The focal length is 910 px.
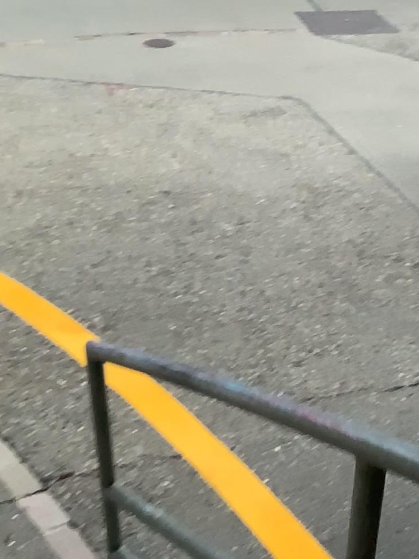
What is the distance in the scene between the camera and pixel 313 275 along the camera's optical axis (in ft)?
14.6

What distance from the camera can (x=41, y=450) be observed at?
3423 millimetres

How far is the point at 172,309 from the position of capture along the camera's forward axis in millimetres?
4236

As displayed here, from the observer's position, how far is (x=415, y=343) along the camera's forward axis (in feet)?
12.9

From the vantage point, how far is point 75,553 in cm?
291

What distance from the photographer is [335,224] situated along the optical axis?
16.1 feet

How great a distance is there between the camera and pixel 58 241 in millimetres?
4764

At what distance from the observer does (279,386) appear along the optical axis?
12.2ft

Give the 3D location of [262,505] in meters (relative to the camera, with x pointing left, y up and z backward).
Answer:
(-0.12, -0.49, -1.97)

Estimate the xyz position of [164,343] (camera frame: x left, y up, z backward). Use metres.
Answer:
(0.20, -0.29, -4.05)

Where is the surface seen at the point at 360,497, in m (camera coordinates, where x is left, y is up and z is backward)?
(-0.21, -0.30, -1.25)

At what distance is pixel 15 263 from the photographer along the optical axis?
4.63 metres
